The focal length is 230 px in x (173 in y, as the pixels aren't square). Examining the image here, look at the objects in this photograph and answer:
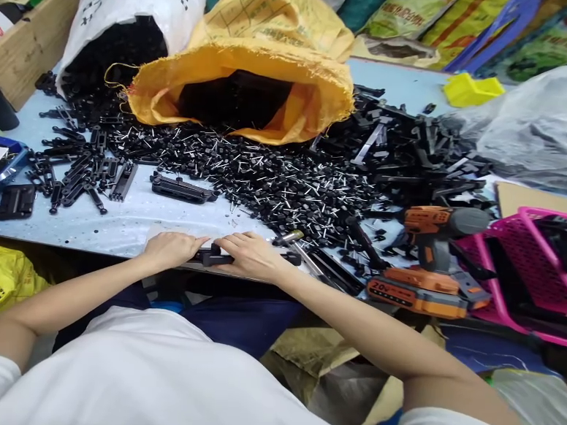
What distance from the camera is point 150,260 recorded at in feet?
1.091

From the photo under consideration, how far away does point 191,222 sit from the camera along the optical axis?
491 millimetres

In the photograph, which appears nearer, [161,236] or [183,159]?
[161,236]

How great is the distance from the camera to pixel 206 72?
0.483 metres

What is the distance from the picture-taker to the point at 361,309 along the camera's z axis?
0.390 meters

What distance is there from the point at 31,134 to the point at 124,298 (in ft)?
1.990

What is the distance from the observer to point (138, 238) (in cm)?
42.1

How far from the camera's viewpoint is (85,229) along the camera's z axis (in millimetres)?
375

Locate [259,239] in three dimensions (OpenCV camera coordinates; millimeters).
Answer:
(-40, 61, 419)

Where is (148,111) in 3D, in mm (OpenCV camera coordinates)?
(-297, -321, 470)

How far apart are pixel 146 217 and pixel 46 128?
1.450 ft

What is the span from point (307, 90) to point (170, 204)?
1.390 ft

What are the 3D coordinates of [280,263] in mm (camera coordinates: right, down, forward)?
(-8, 104, 395)

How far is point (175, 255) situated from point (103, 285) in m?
0.125

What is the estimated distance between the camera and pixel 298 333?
813mm

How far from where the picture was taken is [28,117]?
0.397m

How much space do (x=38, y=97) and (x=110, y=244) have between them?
2.087ft

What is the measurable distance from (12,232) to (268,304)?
0.588 m

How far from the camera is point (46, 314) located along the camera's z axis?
20.6 centimetres
